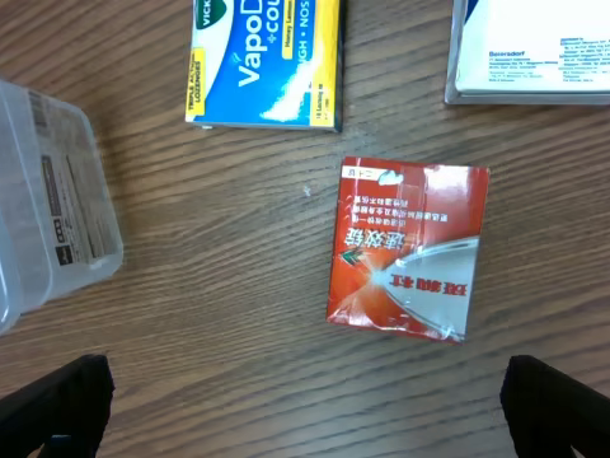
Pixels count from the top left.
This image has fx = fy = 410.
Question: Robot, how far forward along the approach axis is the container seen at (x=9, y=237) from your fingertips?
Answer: ~79 mm

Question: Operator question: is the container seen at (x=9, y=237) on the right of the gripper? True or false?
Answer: false

